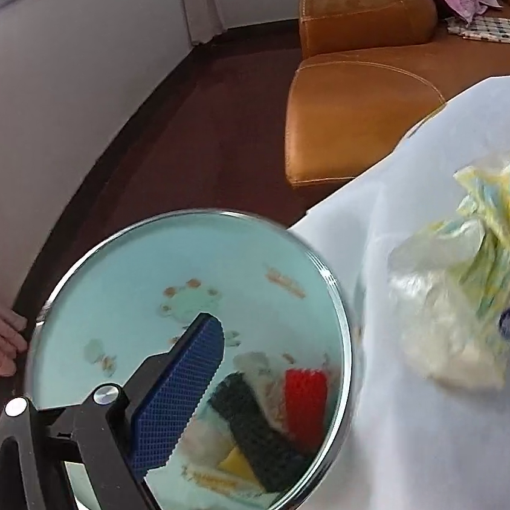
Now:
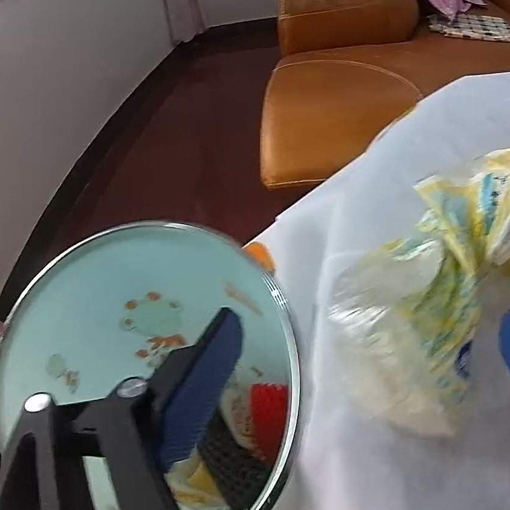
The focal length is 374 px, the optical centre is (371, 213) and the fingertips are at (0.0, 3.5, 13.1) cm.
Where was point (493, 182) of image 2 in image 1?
out of view
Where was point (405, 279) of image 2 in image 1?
[453, 252]
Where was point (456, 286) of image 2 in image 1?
[496, 259]
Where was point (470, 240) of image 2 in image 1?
[506, 221]
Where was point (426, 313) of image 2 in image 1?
[471, 282]
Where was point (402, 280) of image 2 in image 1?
[450, 253]
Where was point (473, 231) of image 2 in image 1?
[508, 213]
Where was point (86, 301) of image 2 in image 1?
[126, 288]
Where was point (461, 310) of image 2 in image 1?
[502, 280]
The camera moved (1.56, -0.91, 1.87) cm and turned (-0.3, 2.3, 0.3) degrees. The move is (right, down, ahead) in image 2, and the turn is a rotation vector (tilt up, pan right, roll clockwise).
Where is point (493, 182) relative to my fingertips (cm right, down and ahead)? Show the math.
In image 1: out of view, so can't triangulate
Depth by eye ≈ 16.4 cm
Right of the camera ≈ 5.6 cm
Down from the camera ≈ -1.4 cm
Offset = (right, down, depth) - fingertips = (5.6, -1.4, 16.4) - (0.0, 3.5, 13.1) = (5.6, -4.9, 3.3) cm
Is that point where the fingertips would close? no
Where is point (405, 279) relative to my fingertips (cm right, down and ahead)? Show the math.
In image 1: (453, 252)
Lens distortion: small
Corrected for the turn = (453, 252) rotated by (0.3, -2.3, -0.3) degrees = (438, 249)
Parallax in x = 438 - 405 = 33 px
Pixels from centre = 438 - 371 = 67 px
Depth = (focal length · move right - pixels from centre · move ahead) / parallax = (374 · 1.56 - 67 · 1.87) / 33 = (583.44 - 125.29) / 33 = 458.15 / 33 = 13.9 cm
Right of the camera = (x - centre x) · depth / focal length = (405 - 371) · 13.9 / 374 = 1.3 cm
Down from the camera = (y - centre y) · depth / focal length = (279 - 213) · 13.9 / 374 = 2.5 cm
Offset = (right, down, depth) - fingertips = (1.3, 2.5, 13.9) - (0.0, 3.5, 13.1) = (1.3, -1.0, 0.8) cm
Is that point where the fingertips would close? maybe
